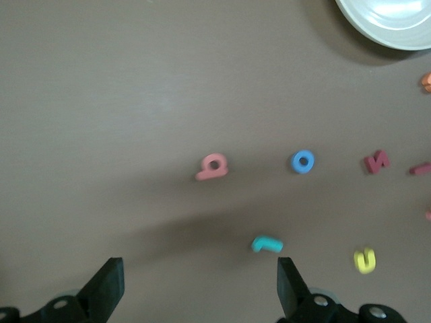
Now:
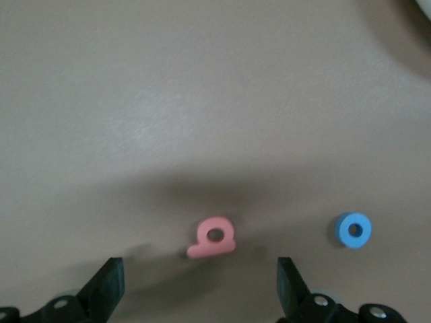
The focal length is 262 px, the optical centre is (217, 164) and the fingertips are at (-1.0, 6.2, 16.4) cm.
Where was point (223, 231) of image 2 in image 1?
[220, 162]
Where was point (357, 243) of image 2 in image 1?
[305, 170]
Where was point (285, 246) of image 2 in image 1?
[259, 173]
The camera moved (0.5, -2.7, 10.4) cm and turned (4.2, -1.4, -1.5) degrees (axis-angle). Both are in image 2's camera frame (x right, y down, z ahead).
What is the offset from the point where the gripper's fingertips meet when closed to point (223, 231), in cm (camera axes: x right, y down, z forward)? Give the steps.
Match in image 1: (220, 162)
Lens distortion: small
Without the rotation = (220, 162) rotated by (-4.2, 1.4, 1.5) degrees = (226, 181)
Parallax in y = 181 - 231 = -50 px
Pixels from centre = 181 - 164 = 17 px
Depth = (focal length * move down - pixels from centre * move ahead) / parallax = (262 * (-2.7) - 17 * 10.4) / (-50) = (-707.4 - 176.8) / (-50) = -884.2 / (-50) = 17.7 cm
Right of the camera = (x - centre x) * depth / focal length = (223 - 217) * 17.7 / 262 = 0.4 cm
Down from the camera = (y - centre y) * depth / focal length = (231 - 164) * 17.7 / 262 = 4.5 cm
Offset = (right, down, depth) - fingertips = (0.4, 4.5, 17.7) - (-1.0, 6.2, 16.4) = (1.4, -1.7, 1.3) cm
Between the fingers? maybe
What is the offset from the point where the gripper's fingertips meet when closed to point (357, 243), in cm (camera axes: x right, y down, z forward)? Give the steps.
Match in image 1: (305, 170)
Lens distortion: small
Without the rotation = (305, 170) rotated by (-4.2, 1.4, 1.5) degrees = (312, 192)
Parallax in y = 192 - 243 = -51 px
Pixels from centre = 192 - 164 = 28 px
Depth = (focal length * move down - pixels from centre * move ahead) / parallax = (262 * (-2.7) - 28 * 10.4) / (-51) = (-707.4 - 291.2) / (-51) = -998.6 / (-51) = 19.6 cm
Right of the camera ≈ 10.6 cm
Down from the camera ≈ 6.0 cm
Offset = (right, down, depth) - fingertips = (10.6, 6.0, 19.6) - (-1.0, 6.2, 16.4) = (11.6, -0.2, 3.2) cm
Between the fingers? no
